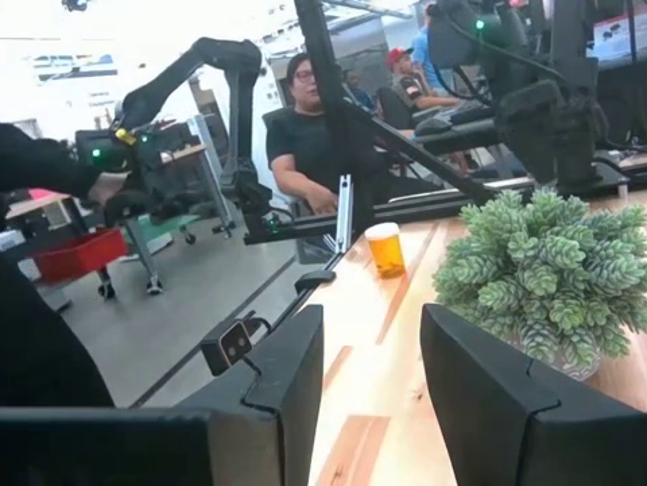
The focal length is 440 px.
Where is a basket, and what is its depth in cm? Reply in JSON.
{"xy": [82, 257], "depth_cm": 318.7}
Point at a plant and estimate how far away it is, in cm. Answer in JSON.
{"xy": [547, 277], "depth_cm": 27.2}
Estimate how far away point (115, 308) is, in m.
3.437
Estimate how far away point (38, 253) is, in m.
2.999
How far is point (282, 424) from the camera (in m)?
0.060
